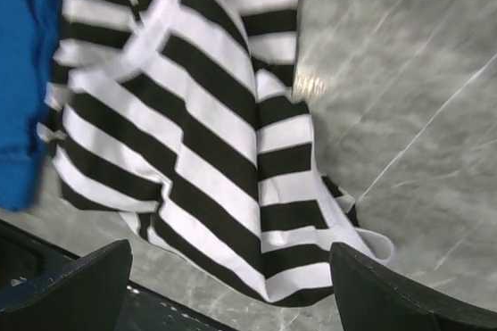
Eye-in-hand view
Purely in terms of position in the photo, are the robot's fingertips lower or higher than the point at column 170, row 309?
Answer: The robot's fingertips are higher in the photo.
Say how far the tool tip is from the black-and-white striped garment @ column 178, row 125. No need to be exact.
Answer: That's about 0.15 meters.
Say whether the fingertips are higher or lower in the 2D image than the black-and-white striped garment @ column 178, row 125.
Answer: The fingertips are lower in the 2D image.
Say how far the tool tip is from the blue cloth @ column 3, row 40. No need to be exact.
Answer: That's about 0.32 meters.
